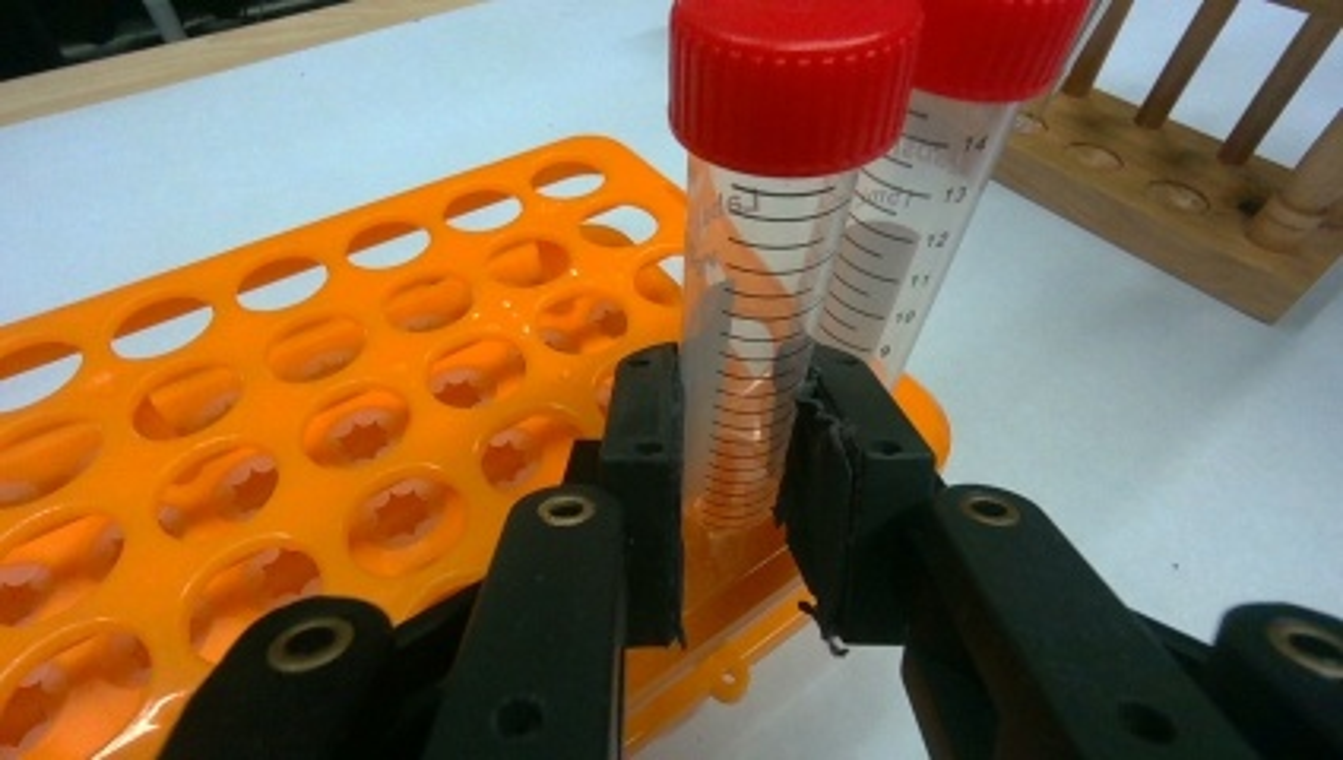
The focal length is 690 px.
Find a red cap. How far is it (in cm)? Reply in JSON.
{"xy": [790, 68], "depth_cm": 4.4}
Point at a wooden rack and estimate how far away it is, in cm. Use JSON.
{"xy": [1233, 220], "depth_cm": 21.9}
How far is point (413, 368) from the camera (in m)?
0.13
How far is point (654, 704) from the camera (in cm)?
11.2
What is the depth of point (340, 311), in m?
0.14
